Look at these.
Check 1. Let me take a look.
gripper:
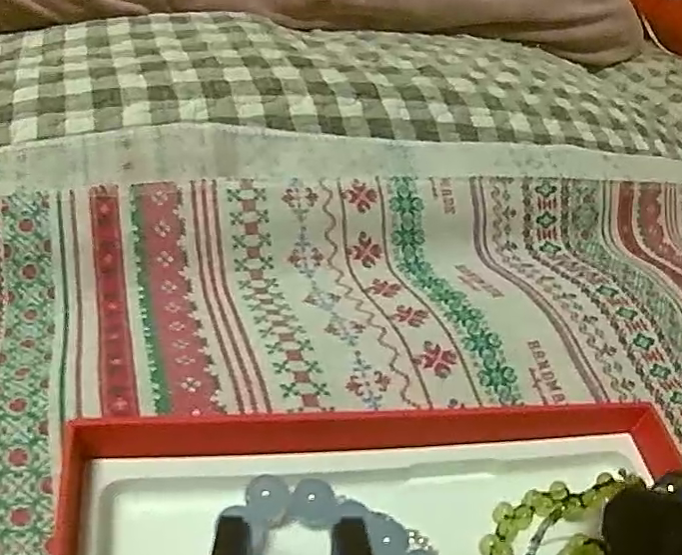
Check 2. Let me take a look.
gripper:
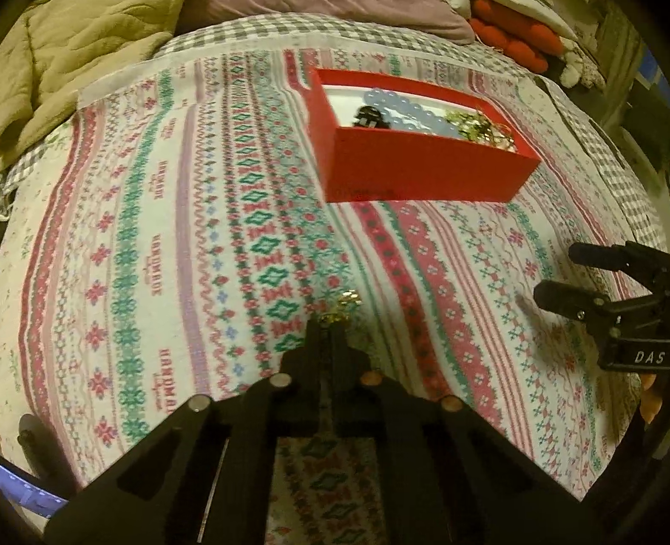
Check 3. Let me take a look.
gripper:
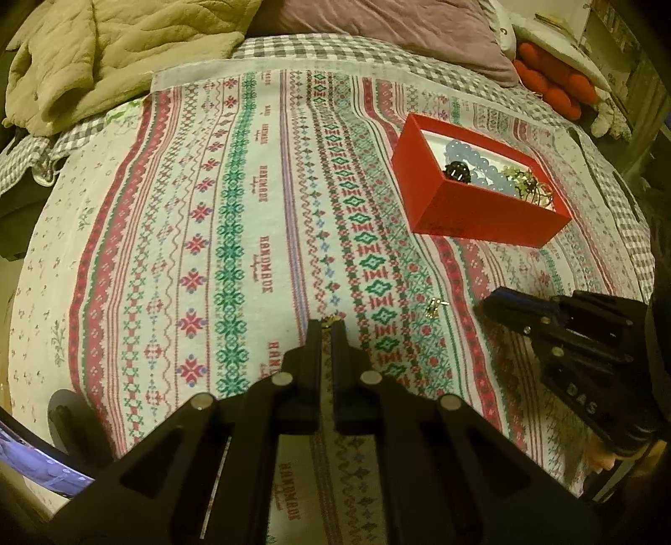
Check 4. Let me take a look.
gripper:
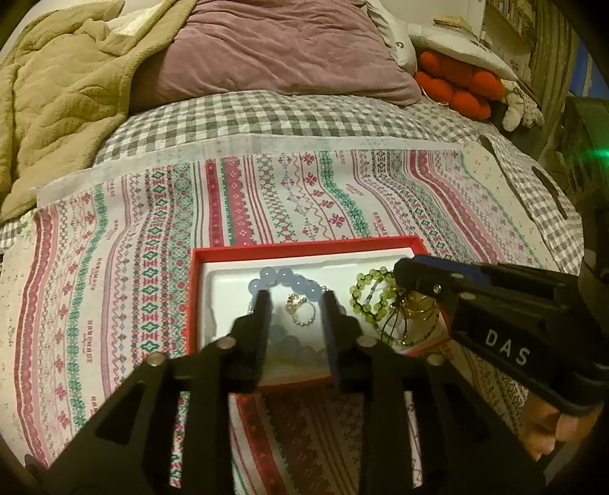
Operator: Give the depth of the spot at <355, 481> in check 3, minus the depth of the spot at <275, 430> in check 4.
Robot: -0.8 inches
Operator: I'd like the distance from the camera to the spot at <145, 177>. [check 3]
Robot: 8.2 inches
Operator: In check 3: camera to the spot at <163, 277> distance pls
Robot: 6.0 inches
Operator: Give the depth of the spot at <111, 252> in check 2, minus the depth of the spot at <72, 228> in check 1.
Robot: -5.5 inches
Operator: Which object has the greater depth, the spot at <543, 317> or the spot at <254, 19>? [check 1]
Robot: the spot at <254, 19>
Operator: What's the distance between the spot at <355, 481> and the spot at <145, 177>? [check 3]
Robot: 12.1 inches
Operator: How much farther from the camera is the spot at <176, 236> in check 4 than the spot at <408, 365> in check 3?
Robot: 2.9 inches
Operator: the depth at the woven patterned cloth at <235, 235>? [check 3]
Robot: 6.7 inches
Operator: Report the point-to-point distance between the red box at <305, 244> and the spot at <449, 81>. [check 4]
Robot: 36.0 inches
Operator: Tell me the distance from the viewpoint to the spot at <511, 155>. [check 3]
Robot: 8.4 inches
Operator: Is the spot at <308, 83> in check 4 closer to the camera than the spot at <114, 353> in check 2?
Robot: nope
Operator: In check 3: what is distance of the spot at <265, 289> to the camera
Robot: 6.1 inches
